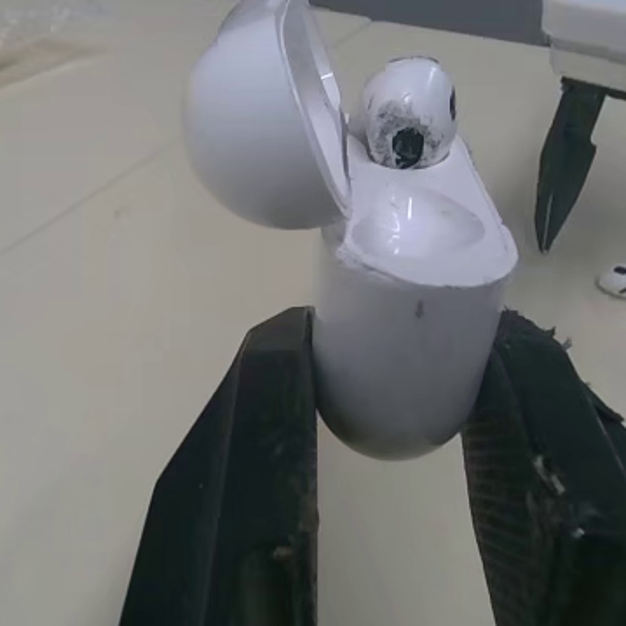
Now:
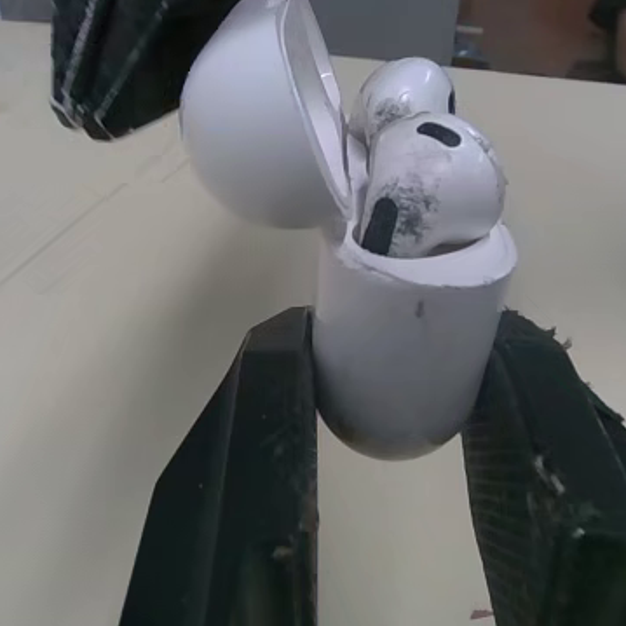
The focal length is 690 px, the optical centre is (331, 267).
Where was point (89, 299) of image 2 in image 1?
[154, 233]
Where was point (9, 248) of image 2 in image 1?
[85, 179]
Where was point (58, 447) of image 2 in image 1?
[108, 365]
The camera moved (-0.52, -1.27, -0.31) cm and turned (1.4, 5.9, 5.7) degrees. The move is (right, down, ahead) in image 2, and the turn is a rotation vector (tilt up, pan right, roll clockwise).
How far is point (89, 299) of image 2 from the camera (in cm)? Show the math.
Match in image 1: (154, 233)
Lens distortion: small
With the camera's turn undone = (154, 233) rotated by (-1.4, -5.9, -5.7) degrees = (74, 271)
Shift in y = 271 - 299 = -28 px
Pixels from centre = 271 - 267 = 4 px
Depth = (focal length · move down - pixels from centre · move ahead) / shift = (690 · (-1.27) - 4 · (-0.31)) / (-28) = (-876.3 - (-1.24)) / (-28) = -875.06 / (-28) = 31.3 cm
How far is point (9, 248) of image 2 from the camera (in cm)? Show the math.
Match in image 1: (85, 179)
Lens distortion: small
With the camera's turn undone = (85, 179) rotated by (-1.4, -5.9, -5.7) degrees = (-5, 222)
Shift in y = 222 - 248 = -26 px
Pixels from centre = 222 - 267 = -45 px
Depth = (focal length · move down - pixels from centre · move ahead) / shift = (690 · (-1.27) - (-45) · (-0.31)) / (-26) = (-876.3 - 13.95) / (-26) = -890.25 / (-26) = 34.2 cm
